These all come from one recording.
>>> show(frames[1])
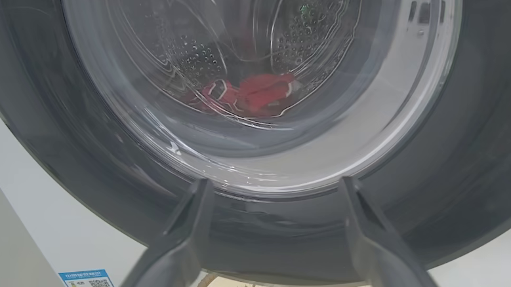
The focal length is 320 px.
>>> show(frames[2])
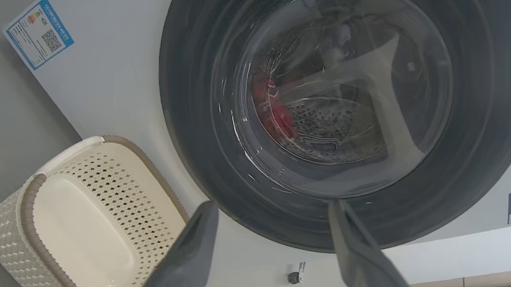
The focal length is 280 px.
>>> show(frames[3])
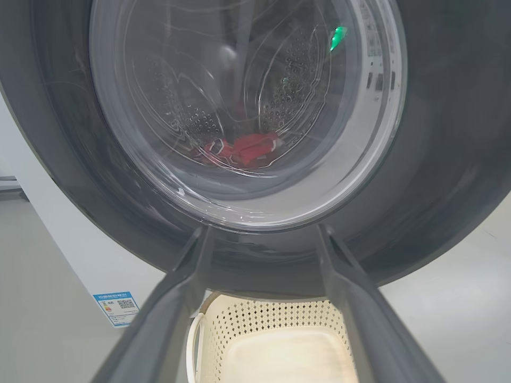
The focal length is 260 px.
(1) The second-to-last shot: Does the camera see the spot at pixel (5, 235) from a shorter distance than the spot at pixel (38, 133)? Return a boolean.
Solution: true
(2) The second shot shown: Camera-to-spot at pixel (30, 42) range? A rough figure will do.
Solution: 16in
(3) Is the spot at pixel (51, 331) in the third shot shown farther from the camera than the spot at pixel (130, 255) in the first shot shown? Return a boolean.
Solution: true
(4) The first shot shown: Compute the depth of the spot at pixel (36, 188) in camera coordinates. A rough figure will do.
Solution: 15in
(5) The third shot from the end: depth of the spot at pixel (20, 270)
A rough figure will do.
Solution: 23in
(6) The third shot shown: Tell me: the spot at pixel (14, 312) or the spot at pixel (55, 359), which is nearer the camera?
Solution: the spot at pixel (55, 359)
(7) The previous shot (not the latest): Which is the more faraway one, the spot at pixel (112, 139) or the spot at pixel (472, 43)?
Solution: the spot at pixel (112, 139)
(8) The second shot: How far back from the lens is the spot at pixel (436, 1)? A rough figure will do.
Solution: 13in
